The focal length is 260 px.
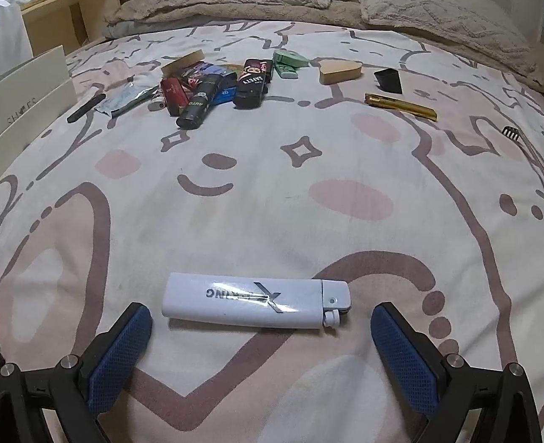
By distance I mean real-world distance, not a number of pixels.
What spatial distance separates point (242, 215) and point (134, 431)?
0.377 ft

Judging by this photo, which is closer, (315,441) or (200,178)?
(315,441)

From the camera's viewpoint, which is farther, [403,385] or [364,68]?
[364,68]

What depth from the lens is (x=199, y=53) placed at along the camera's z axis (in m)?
0.31

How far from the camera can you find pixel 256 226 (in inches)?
5.12

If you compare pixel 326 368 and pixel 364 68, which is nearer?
pixel 326 368

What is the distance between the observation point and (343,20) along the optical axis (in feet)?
1.90

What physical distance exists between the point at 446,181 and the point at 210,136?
175mm

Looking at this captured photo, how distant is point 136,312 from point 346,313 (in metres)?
0.09

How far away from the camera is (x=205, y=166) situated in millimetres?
163

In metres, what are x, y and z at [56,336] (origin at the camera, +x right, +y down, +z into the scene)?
(-0.106, 0.056, 0.085)

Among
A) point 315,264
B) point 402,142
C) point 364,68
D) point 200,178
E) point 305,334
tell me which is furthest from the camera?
point 364,68

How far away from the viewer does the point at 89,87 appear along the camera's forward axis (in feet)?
1.12

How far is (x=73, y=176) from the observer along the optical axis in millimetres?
169

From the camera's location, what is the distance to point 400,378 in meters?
0.07

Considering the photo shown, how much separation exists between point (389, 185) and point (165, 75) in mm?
341

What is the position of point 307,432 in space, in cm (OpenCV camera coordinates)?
(1.4, 7.4, 6.9)

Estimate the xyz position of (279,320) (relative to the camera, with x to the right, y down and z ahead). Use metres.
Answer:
(0.003, 0.037, 0.093)

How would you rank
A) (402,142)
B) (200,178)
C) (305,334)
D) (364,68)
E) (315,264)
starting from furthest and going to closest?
(364,68)
(402,142)
(200,178)
(315,264)
(305,334)

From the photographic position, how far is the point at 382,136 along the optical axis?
0.608ft

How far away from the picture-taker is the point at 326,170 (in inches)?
6.19

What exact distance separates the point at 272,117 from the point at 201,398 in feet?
0.66

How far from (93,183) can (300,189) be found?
0.15 metres
